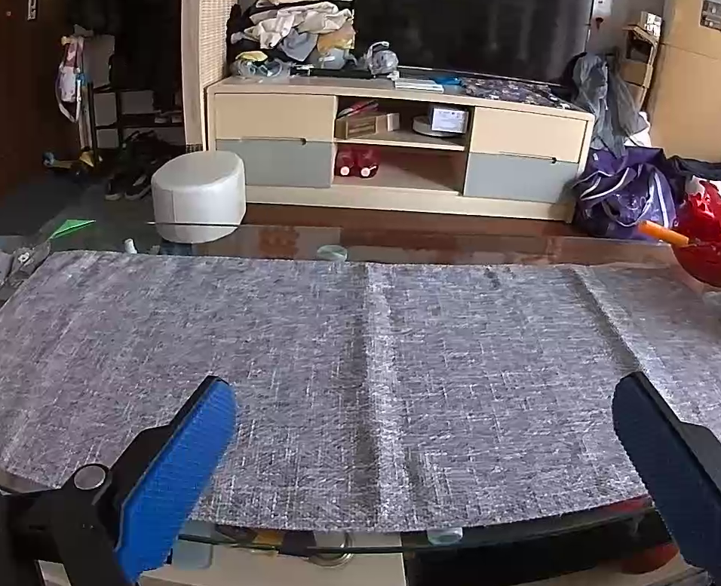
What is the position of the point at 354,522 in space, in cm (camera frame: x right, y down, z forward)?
(-1.0, 17.5, 32.5)

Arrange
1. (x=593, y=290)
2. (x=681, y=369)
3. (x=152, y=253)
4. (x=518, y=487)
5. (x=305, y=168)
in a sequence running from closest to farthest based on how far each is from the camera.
(x=518, y=487), (x=681, y=369), (x=593, y=290), (x=152, y=253), (x=305, y=168)

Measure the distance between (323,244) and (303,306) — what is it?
182mm

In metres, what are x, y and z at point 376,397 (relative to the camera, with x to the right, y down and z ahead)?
(0.014, 0.100, 0.438)

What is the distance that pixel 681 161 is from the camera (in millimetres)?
1550

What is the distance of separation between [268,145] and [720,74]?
6.419ft

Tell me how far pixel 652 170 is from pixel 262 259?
5.610 ft

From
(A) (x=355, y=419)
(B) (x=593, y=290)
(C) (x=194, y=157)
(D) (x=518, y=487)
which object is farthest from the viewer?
(C) (x=194, y=157)

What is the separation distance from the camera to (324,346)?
0.50 meters

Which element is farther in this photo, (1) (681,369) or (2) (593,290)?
(2) (593,290)

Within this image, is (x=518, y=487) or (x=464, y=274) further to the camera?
(x=464, y=274)

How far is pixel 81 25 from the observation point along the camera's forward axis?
154.9 centimetres

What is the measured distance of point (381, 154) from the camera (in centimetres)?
197.2

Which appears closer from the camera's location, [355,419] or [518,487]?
[518,487]

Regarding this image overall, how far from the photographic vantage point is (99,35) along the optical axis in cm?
164.3

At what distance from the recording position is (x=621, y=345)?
501mm

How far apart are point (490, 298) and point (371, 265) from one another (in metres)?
0.17

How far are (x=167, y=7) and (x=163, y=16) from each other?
1.59 inches

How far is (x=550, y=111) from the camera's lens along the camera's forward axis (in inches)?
60.77

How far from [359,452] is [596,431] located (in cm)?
22.6

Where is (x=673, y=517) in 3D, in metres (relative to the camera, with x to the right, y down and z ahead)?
(0.059, 0.047, 0.069)

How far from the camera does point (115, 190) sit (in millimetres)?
1805

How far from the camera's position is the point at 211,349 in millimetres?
487
